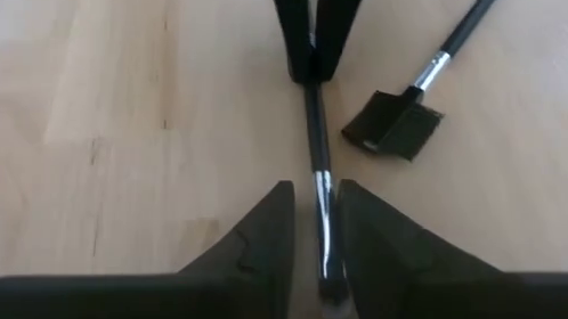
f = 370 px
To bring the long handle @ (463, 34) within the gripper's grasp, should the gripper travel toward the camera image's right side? yes
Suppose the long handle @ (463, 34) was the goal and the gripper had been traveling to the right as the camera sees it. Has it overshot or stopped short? stopped short
